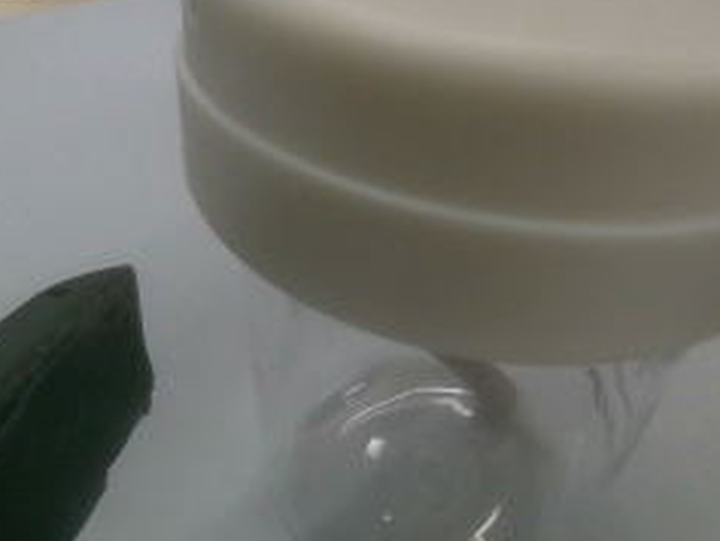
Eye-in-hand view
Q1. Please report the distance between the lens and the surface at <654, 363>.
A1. 183 mm

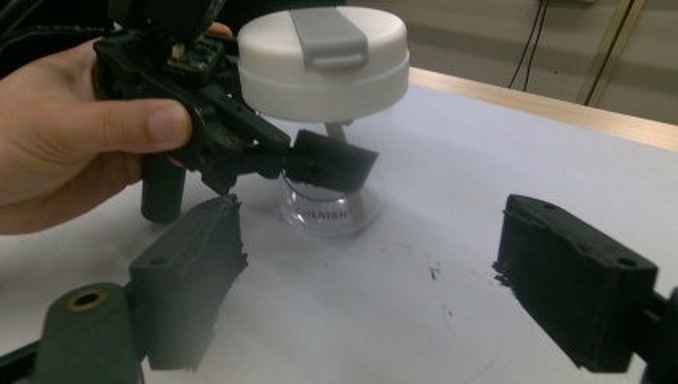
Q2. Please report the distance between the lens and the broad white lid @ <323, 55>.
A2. 133 mm

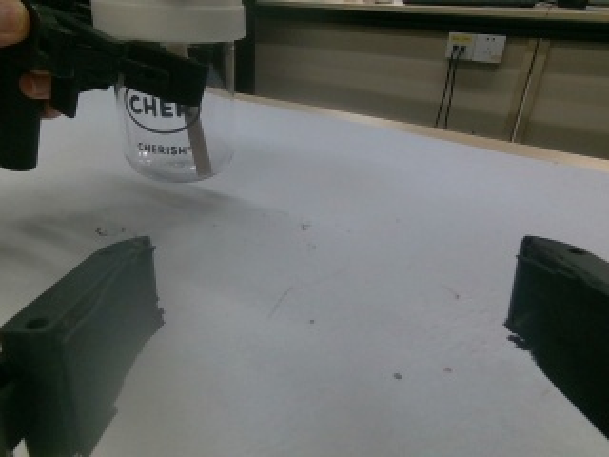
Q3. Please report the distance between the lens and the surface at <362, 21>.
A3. 1449 mm

